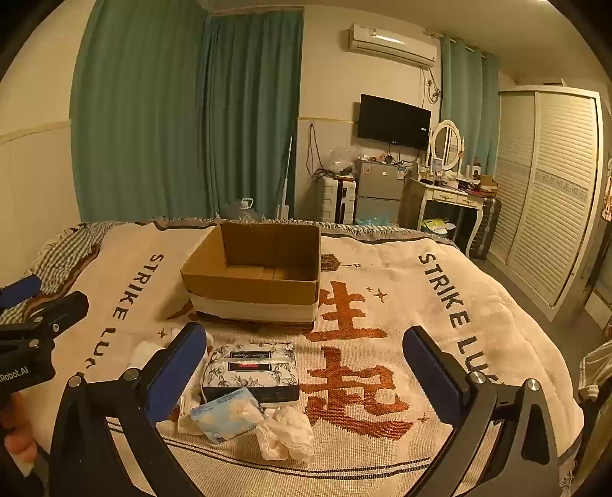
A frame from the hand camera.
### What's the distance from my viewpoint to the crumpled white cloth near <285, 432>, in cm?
It's about 17.3 centimeters away.

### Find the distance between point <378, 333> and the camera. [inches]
It's 14.9 inches away.

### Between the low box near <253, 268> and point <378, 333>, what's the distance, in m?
0.296 meters or so.

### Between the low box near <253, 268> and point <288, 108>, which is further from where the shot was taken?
My answer is point <288, 108>.

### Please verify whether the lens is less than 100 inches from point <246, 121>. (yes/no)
Yes.

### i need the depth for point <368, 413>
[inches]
I'd estimate 9.2 inches.

